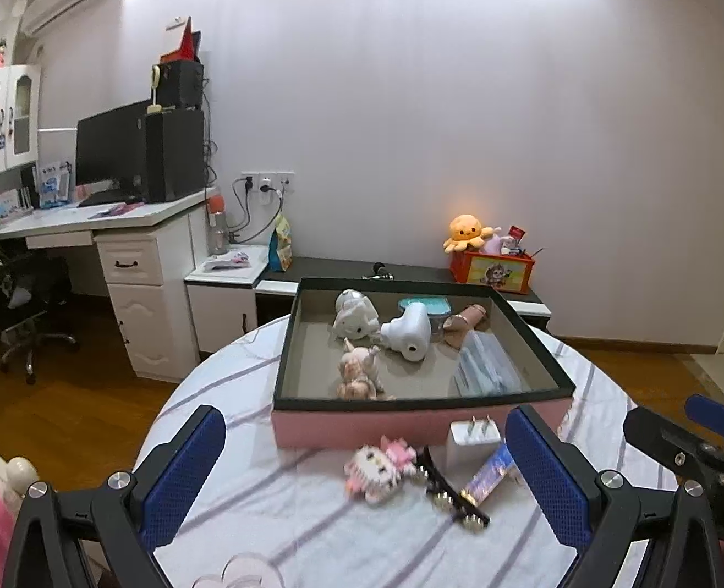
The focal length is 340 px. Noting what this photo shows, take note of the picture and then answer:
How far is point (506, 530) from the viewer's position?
0.197 metres

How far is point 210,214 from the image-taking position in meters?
1.338

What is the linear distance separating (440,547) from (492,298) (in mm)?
358

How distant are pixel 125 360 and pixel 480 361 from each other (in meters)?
1.655

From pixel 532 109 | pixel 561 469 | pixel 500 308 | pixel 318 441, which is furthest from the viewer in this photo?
pixel 532 109

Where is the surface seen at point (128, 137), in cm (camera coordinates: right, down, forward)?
(-105.8, -72.7, 115.0)

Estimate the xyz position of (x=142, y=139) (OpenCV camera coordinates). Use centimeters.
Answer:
(-84.1, -60.4, 100.4)

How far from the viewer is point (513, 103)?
3.977 ft

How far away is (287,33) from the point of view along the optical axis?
1.117m

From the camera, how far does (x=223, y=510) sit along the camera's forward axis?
0.655 ft

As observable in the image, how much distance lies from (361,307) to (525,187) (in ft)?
4.362

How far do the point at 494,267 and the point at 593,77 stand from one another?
1125 millimetres

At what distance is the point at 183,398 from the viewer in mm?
302

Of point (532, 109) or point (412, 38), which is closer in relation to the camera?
point (412, 38)

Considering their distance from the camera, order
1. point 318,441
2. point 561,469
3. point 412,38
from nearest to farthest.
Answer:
point 561,469 < point 318,441 < point 412,38

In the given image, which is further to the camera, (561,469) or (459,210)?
(459,210)

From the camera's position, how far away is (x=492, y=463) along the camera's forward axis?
0.231 meters

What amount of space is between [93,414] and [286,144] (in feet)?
4.669

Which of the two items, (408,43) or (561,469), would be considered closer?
(561,469)

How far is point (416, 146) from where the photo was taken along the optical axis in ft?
4.370

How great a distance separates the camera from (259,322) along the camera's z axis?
1.305m

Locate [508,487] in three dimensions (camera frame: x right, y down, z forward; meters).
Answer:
(0.126, 0.164, 0.235)

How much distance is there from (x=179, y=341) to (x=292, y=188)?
0.807 meters
